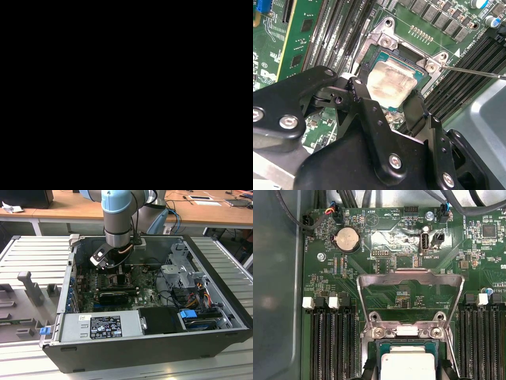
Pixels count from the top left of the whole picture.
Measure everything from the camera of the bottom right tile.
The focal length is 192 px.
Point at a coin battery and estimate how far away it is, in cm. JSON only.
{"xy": [348, 239], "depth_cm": 16.1}
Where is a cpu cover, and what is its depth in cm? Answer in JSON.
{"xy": [383, 277], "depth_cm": 10.8}
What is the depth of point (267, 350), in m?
0.12
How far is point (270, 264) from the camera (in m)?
0.13
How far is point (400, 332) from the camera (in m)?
0.15
